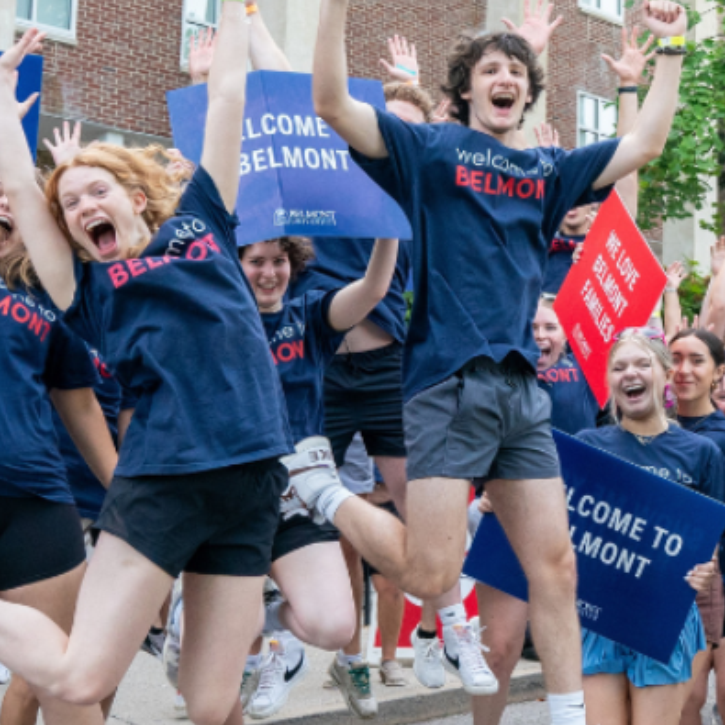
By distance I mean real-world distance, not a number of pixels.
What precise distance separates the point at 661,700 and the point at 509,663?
157 cm

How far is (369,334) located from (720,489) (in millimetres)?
1793

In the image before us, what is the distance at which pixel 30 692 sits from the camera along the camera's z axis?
5.63 meters

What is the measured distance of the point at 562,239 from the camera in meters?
7.76

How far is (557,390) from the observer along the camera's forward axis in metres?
7.47

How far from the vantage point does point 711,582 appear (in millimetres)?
6370

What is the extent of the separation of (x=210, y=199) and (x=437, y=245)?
73cm

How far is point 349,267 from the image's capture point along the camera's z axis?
7179 mm

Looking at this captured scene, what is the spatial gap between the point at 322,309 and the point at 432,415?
5.44ft

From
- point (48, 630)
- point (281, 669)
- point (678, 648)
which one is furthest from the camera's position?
point (281, 669)

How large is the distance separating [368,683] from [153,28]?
554 inches

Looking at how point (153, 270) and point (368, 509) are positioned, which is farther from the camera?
point (368, 509)

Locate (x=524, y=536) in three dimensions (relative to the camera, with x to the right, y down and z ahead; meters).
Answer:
(0.51, 0.55, 5.14)

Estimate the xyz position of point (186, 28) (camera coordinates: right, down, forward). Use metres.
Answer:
(-2.28, -4.32, 20.89)

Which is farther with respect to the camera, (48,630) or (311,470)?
(311,470)

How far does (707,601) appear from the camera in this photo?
637 centimetres

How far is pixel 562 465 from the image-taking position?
19.0 feet

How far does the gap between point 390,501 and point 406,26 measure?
16.7 meters

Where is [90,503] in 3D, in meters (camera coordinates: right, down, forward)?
(-1.13, 0.59, 6.90)

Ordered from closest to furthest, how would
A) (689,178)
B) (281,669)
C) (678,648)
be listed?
(678,648)
(281,669)
(689,178)

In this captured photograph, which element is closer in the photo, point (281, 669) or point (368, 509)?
point (368, 509)

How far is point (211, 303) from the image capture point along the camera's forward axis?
15.2 feet

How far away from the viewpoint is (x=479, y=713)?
698cm
